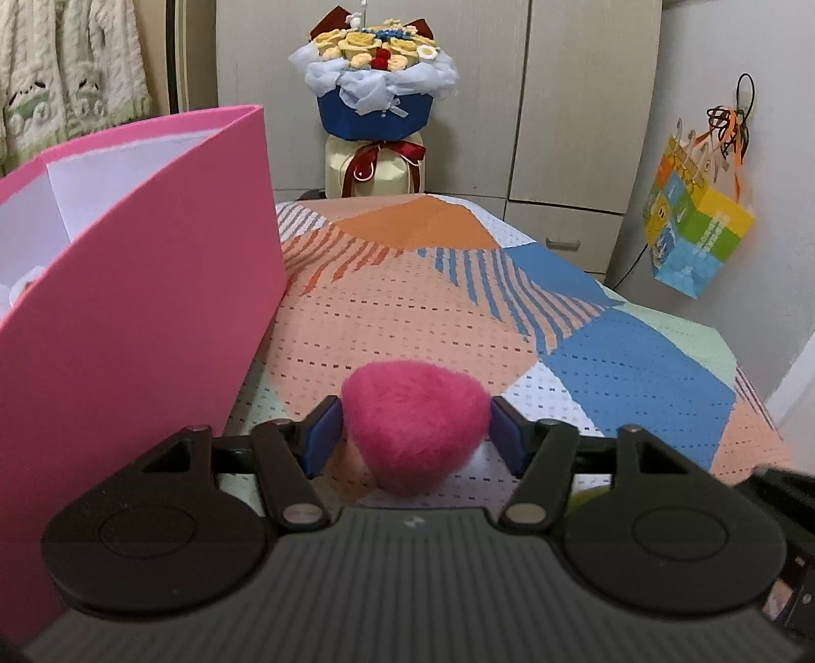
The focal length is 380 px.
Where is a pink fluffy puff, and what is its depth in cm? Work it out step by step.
Pixel: (417, 419)
Edge pixels: (346, 427), (487, 427)
Size in the image = 487 - 346 = 141 px
Actual size ≈ 5.4 cm
Distance from the camera = focal length × actual size / size in the image = 380 × 5.4 / 141 = 14.6 cm
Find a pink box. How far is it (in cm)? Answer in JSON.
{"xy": [151, 224], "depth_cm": 9.0}
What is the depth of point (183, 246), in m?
0.108
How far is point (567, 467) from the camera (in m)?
0.075
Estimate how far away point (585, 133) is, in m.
0.766
